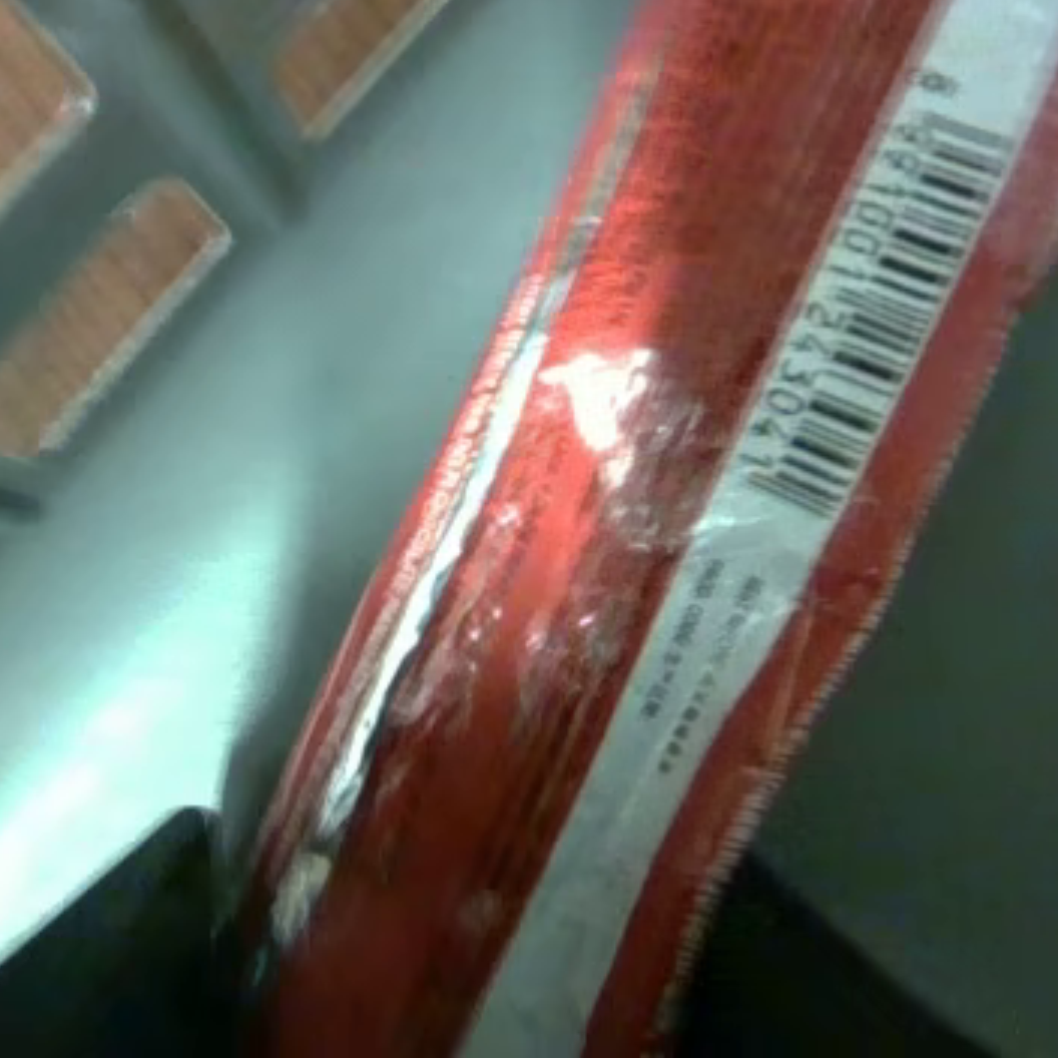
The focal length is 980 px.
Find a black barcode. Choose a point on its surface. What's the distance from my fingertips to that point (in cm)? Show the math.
Where the fingertips would meet: at (420, 864), depth ≈ 9.5 cm
Black barcode: at (942, 205), depth ≈ 7.2 cm
Forward = object depth - fingertip depth = 7.2 - 9.5 = -2.3 cm
Right of the fingertips ≈ 3.9 cm
Down from the fingertips ≈ -5.7 cm
Total distance = sqrt(forward^2 + right^2 + down^2) = sqrt((-2.3)^2 + 3.9^2 + (-5.7)^2) = 7.3 cm
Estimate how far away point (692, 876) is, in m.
0.071
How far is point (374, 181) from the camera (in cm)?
9.9
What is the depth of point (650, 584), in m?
0.071
